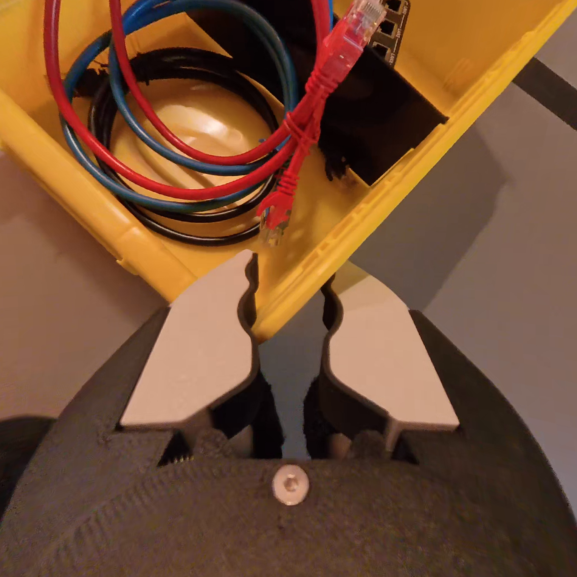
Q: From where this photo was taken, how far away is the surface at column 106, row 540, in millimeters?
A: The surface at column 106, row 540 sits about 46 millimeters away.
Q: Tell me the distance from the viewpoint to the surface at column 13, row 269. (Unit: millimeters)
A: Around 169 millimeters.
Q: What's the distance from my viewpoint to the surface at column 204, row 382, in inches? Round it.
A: The depth is 3 inches.
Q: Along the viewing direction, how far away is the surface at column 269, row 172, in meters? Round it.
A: It's 0.15 meters away.
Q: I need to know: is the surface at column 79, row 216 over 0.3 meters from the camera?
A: nope
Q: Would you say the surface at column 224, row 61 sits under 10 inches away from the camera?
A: yep
